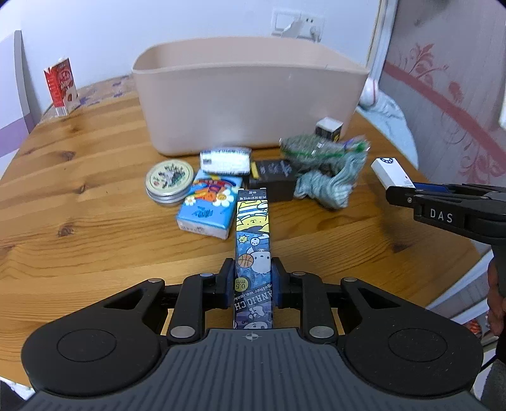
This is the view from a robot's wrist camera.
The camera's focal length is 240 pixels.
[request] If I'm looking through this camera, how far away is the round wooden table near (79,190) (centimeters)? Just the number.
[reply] 24.1
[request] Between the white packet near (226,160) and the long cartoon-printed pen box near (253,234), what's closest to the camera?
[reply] long cartoon-printed pen box
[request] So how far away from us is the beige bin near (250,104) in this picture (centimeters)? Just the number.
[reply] 23.7
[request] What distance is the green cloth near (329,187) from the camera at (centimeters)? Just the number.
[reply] 21.0
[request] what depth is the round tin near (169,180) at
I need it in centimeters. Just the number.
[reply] 22.9
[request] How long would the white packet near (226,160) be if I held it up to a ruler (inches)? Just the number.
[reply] 1.9
